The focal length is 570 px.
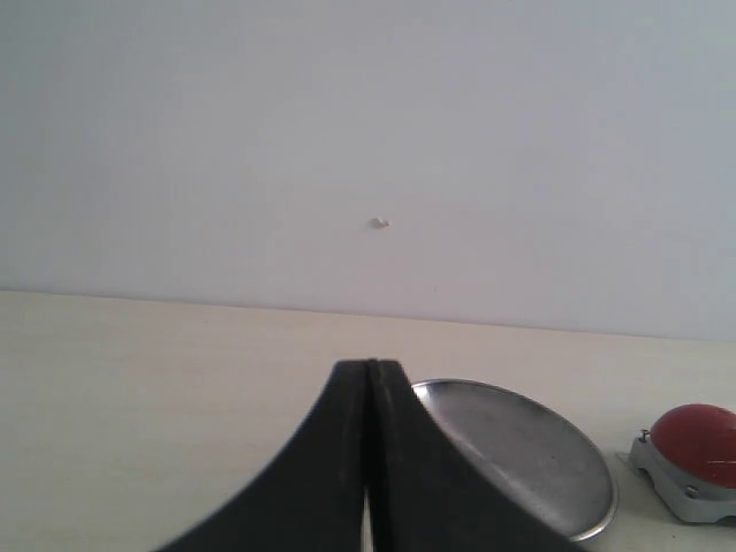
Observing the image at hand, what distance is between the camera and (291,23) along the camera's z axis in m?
0.575

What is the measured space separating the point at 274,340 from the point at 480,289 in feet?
0.914

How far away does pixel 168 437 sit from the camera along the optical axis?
46.3 centimetres

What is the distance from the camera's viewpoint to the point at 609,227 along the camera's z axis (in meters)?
0.730

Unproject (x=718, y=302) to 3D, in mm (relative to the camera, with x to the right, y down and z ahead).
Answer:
(488, 36, 804)

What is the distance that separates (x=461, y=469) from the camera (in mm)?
78

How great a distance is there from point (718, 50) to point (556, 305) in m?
0.356

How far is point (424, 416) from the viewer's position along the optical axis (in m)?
0.093

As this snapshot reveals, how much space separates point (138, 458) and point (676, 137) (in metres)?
0.676

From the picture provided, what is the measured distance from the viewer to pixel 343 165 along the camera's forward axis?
646mm

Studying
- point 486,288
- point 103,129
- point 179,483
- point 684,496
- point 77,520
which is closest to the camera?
point 77,520

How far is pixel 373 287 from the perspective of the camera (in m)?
0.718

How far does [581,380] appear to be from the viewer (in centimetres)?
66.0

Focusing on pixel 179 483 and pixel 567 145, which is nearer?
pixel 179 483

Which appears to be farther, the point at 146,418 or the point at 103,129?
the point at 103,129

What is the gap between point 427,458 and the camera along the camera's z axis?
0.081m

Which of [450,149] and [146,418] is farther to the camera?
[450,149]

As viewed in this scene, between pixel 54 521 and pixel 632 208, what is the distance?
685 mm

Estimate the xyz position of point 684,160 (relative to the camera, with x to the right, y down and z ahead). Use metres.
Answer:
(0.392, -0.143, 0.705)

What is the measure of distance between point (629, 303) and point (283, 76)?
0.544 metres

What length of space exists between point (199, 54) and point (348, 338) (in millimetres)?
347

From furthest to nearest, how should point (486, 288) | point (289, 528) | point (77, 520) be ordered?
1. point (486, 288)
2. point (77, 520)
3. point (289, 528)

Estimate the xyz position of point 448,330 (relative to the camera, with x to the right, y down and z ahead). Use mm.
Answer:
(103, 69, 728)
